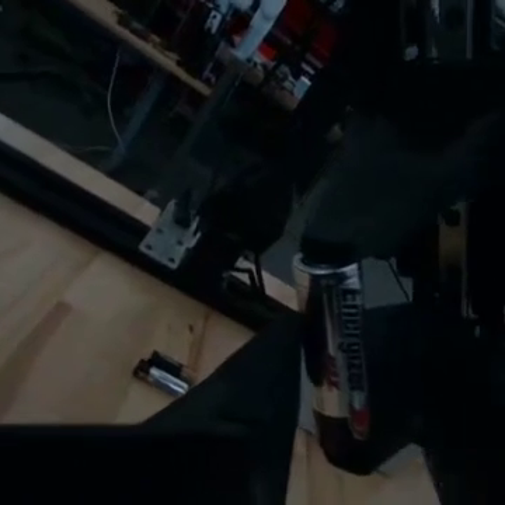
Can you tell me the distance from the gripper's fingers to the barrel located at (x=334, y=330)? I need it in cm. Answer in JSON. -> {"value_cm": 1.7}
